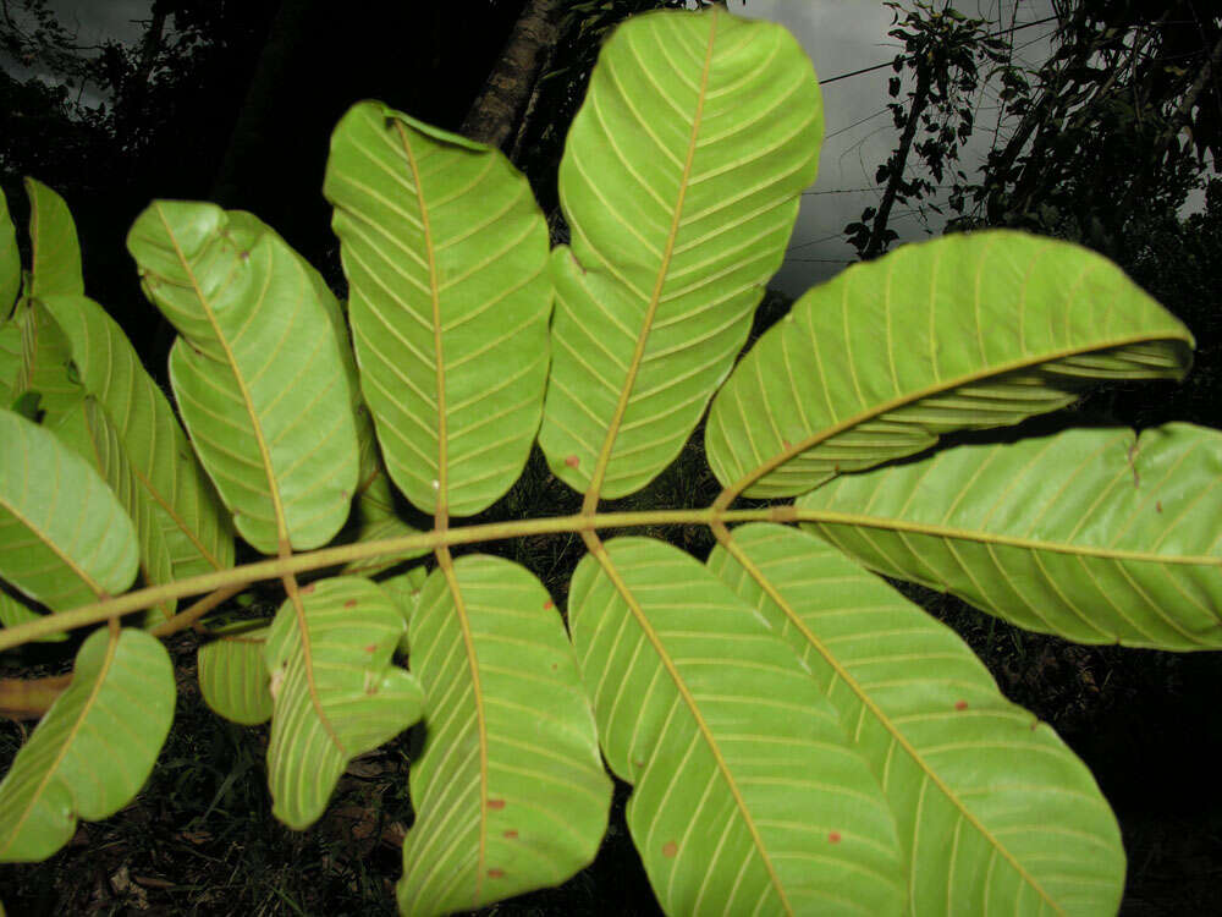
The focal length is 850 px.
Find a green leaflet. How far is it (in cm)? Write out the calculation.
Location: (932, 355)
Endpoints: (709, 424), (1141, 292)
Span in the image = √((1141 − 709)² + (424 − 292)²) = 452 px
Real span ≈ 11.0 cm
Distance = focal length × real span / span in the image = 850 × 11.0 / 452 = 20.7 cm
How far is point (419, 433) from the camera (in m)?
0.222
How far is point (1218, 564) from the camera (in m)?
0.207
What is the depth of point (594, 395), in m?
0.226
